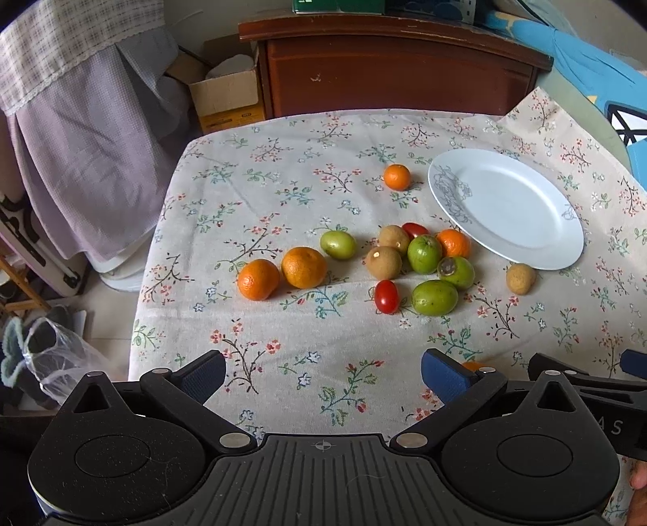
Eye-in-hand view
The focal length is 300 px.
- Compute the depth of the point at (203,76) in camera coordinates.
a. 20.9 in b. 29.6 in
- a.
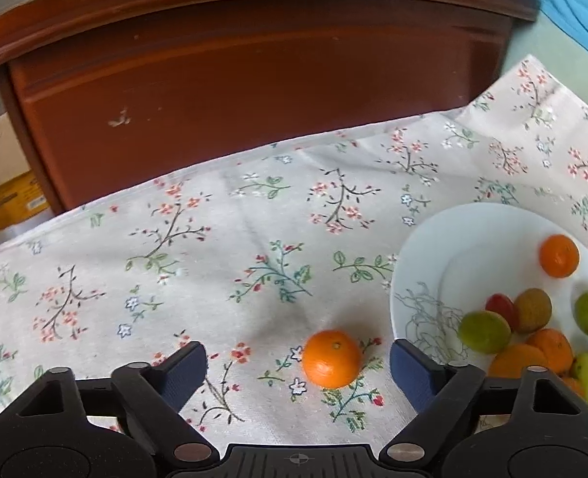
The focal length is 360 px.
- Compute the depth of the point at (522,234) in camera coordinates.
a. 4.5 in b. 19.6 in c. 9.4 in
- c.
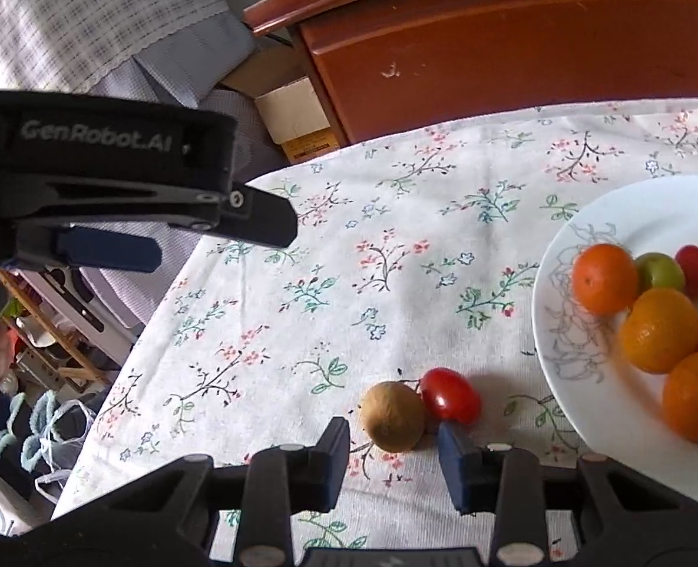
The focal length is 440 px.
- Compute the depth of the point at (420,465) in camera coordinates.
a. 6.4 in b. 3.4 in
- a.
